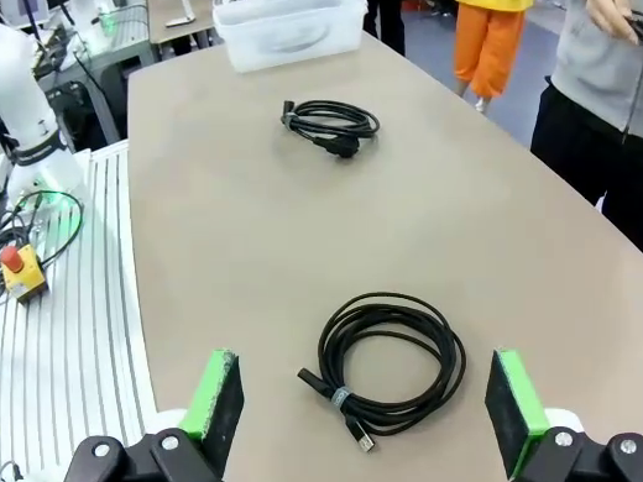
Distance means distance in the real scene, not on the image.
### Between point [313, 11] and point [566, 61], what's the distance? Roughly is fine.
Best guess: 51 cm.

### Give a pixel on any table, and its distance along the optical axis in centimetres.
[223, 226], 58 cm

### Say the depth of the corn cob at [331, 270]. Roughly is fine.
I'd need a view that shows the corn cob, and this one doesn't.

